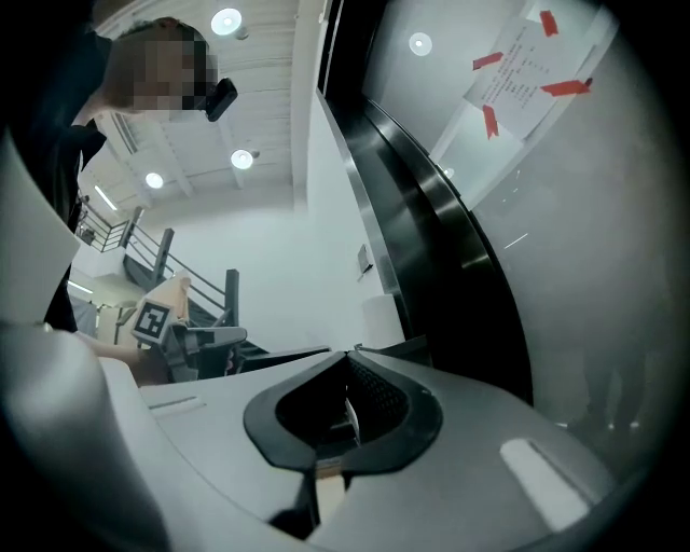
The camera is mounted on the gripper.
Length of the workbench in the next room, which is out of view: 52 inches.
Along the viewing direction, how far away is point [201, 264]? Answer in feet. ~10.7 ft
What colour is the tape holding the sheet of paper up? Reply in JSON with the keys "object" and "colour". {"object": "tape", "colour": "red"}
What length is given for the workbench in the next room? 52 inches
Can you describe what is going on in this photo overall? A wide-angle camera looks out over a grey gripper with black jaws, inside a bright room with white walls and a high ceiling. A person in dark clothing, whose face is pixelated, leans in from the left near a second device bearing a square black-and-white marker. A staircase with railings is in the background, and a glossy panel with a taped-up paper is on the right.
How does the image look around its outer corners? The corners fade to black, as is typical of a fisheye lens.
